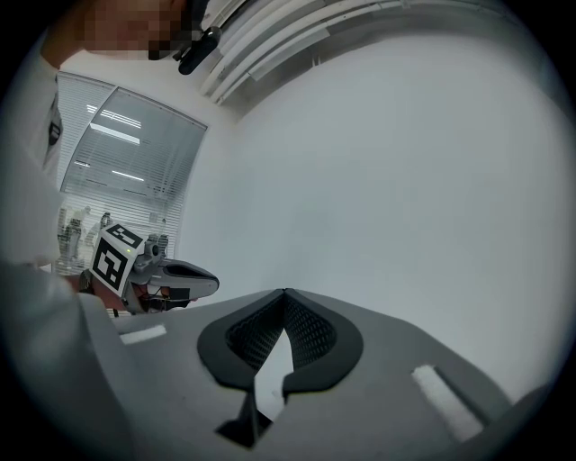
<question>Find the depth of the spot at pixel (x=172, y=276).</question>
<answer>16.1cm</answer>
<question>please estimate depth for the spot at pixel (x=198, y=284)</question>
<answer>17.9cm</answer>
<question>Need depth of the spot at pixel (x=191, y=290) from the camera.</question>
<answer>16.9cm</answer>
